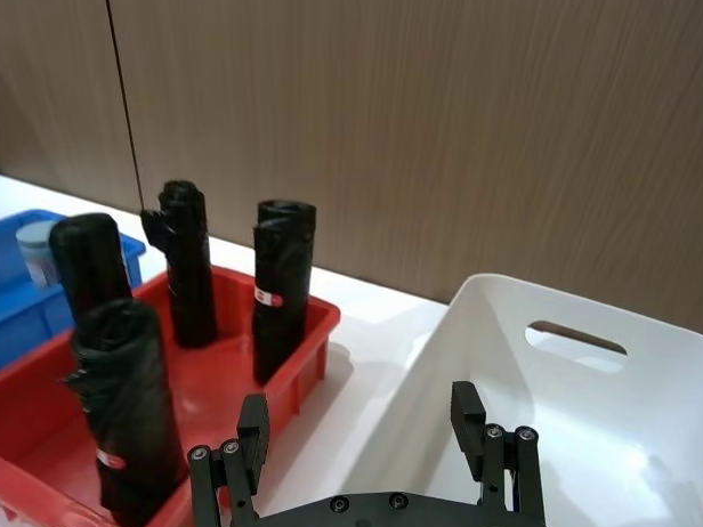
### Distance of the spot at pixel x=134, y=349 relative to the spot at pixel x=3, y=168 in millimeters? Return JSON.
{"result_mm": 789}

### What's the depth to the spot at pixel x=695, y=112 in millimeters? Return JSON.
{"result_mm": 369}

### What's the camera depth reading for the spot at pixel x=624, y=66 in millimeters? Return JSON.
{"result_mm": 375}

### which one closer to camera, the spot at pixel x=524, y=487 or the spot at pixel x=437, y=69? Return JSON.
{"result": "spot at pixel x=524, y=487"}

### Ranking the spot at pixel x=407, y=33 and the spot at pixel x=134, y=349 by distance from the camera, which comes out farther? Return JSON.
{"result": "spot at pixel x=407, y=33"}

